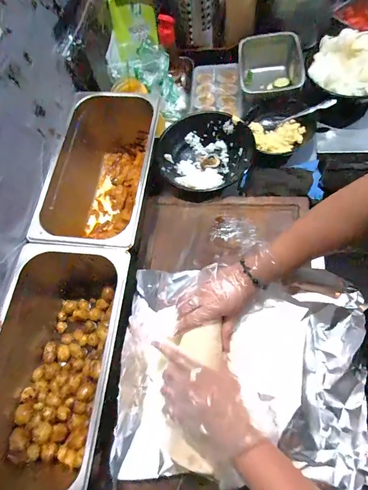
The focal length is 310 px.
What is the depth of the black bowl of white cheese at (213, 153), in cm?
63.9
